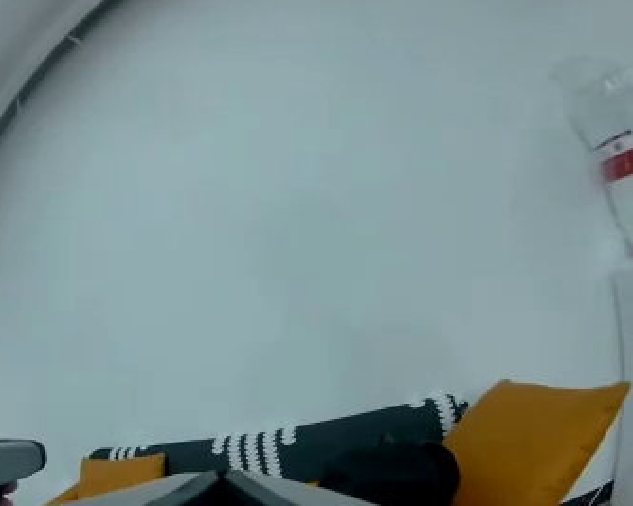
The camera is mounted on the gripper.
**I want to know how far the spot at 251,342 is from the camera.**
38.4 inches

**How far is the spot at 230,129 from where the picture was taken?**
42.8 inches

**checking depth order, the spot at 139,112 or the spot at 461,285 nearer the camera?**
the spot at 461,285

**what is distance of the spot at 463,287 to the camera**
37.0 inches

